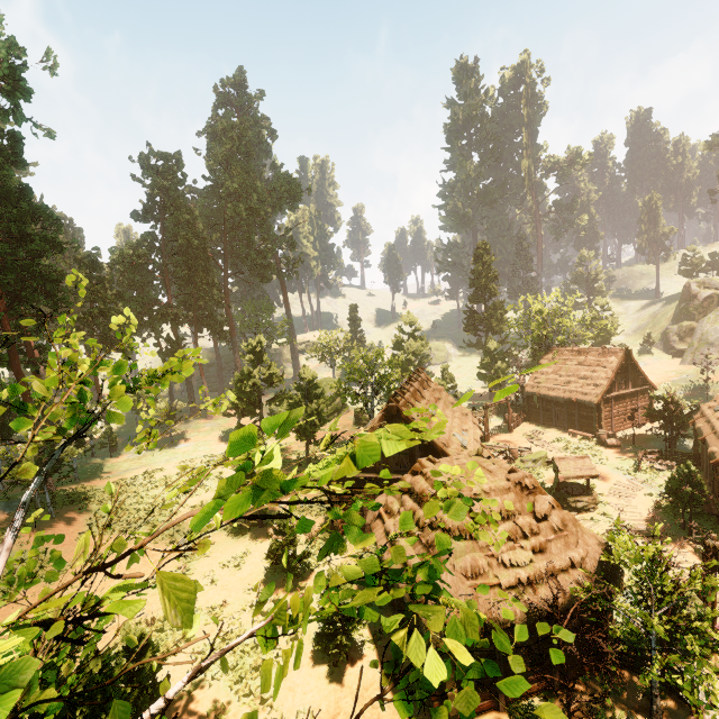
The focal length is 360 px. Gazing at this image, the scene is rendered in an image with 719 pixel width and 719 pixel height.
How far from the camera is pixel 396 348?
56219 mm

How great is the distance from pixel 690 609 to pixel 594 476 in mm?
9573

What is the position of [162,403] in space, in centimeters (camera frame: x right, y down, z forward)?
(-2242, 505, 4088)

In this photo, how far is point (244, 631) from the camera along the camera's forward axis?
1511 centimetres

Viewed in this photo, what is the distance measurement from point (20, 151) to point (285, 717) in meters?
43.6

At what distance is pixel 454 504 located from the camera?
4.53 metres

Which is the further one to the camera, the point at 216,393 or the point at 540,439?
the point at 216,393

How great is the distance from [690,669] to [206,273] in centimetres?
5392

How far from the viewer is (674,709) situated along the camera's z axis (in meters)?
10.7

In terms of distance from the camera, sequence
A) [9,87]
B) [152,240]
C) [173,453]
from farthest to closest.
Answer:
1. [152,240]
2. [173,453]
3. [9,87]

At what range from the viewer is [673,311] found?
203 feet

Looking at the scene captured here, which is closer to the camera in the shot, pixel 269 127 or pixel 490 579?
pixel 490 579

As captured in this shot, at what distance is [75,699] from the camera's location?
8.03m

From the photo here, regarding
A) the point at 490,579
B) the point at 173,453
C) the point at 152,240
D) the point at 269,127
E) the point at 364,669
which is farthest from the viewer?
the point at 269,127

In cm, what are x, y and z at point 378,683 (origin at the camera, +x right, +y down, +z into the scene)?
(64, 1121, 1243)

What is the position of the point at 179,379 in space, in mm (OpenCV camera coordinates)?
(-3846, 419, 7668)

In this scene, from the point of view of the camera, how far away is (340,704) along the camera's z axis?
11.9 meters

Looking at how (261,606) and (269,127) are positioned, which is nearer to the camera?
(261,606)

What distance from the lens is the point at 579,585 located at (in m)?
10.9

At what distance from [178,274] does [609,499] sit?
5476 centimetres

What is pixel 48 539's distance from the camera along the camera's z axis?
24.4 feet

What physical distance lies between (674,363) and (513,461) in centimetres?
4298

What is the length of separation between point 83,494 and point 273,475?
33838 mm
